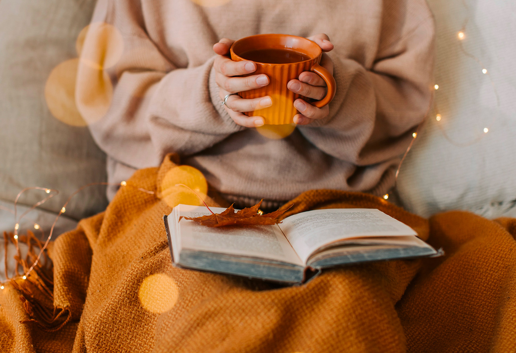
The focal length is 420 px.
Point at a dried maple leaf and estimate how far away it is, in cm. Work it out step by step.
Location: (239, 217)
Endpoints: (185, 218), (286, 210)
Size in pixels = sqrt((286 - 185)^2 + (218 - 210)^2) = 101 px
Real size: about 10.8 cm
Distance = focal length * real size / size in pixels = 420 * 10.8 / 101 = 44.9 cm
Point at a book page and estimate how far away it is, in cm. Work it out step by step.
Location: (338, 228)
Endpoints: (284, 232), (411, 228)
Size in pixels = sqrt((411 - 284)^2 + (232 - 228)^2) = 127 px
Real size: about 13.0 cm
Distance = focal length * real size / size in pixels = 420 * 13.0 / 127 = 43.0 cm
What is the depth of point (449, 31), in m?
0.644
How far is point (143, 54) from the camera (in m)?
0.658
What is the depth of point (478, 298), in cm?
47.9
